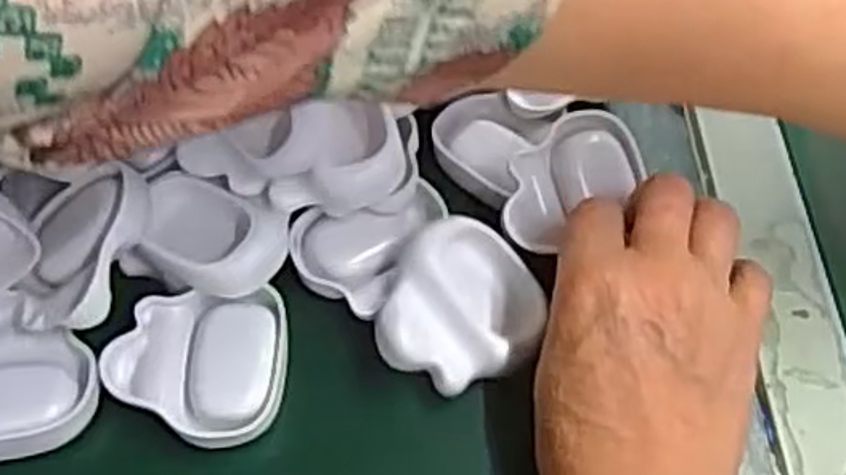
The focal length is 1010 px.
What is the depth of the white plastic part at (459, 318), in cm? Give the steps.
Edge pixels: (479, 220), (396, 370)
Real size ~ 6.4 cm
Size in the image = sqrt((479 - 396)**2 + (370 - 220)**2) = 171 px
Depth = focal length * real size / size in the image = 1010 * 6.4 / 171 = 37.8 cm
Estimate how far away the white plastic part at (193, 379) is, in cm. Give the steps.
Edge pixels: (98, 366), (287, 366)
Real size ~ 6.9 cm
Size in the image = 287 - 98 = 189 px
Depth = focal length * real size / size in the image = 1010 * 6.9 / 189 = 36.9 cm
